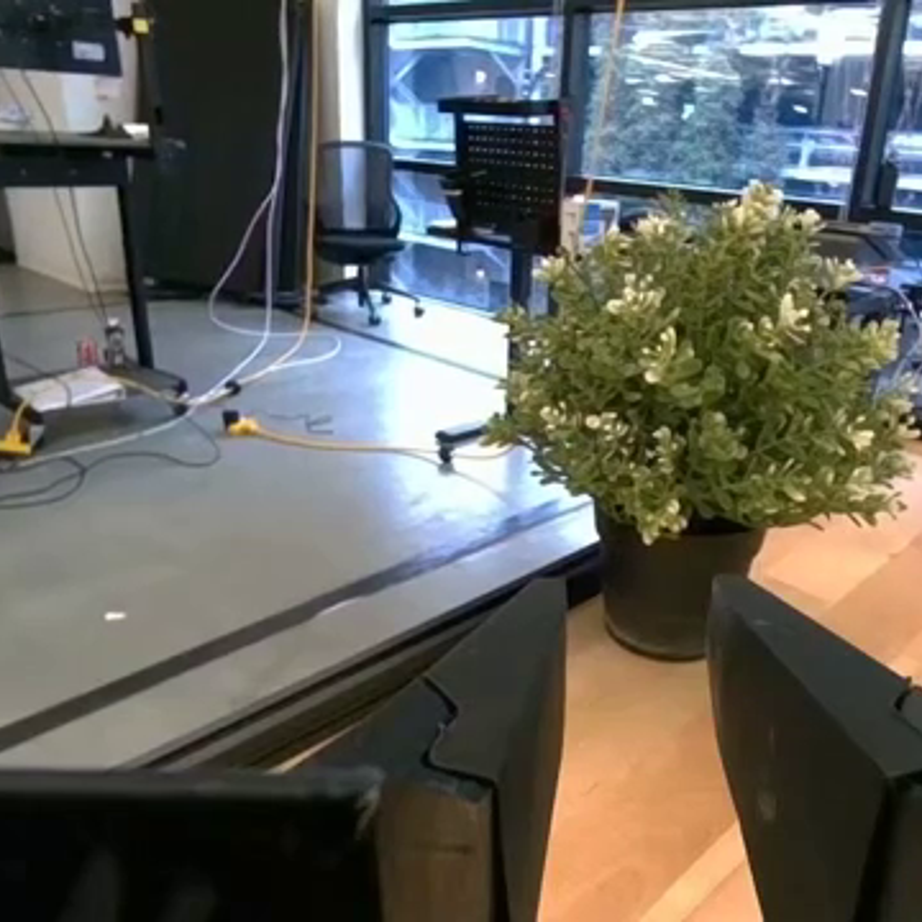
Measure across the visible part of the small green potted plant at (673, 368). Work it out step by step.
True span ~ 14.3 cm
Endpoints: (587, 246), (785, 526)
Span in pixels = sqrt((785 - 587)**2 + (526 - 246)**2) = 343 px
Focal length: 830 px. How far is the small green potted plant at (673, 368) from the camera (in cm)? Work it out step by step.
Depth = focal length * true span / span in pixels = 830 * 14.3 / 343 = 34.6 cm
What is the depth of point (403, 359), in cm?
382.9
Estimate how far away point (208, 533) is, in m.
2.226
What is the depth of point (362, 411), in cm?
313.5
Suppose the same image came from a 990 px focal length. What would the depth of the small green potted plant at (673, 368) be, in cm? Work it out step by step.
Depth = focal length * true span / span in pixels = 990 * 14.3 / 343 = 41.3 cm
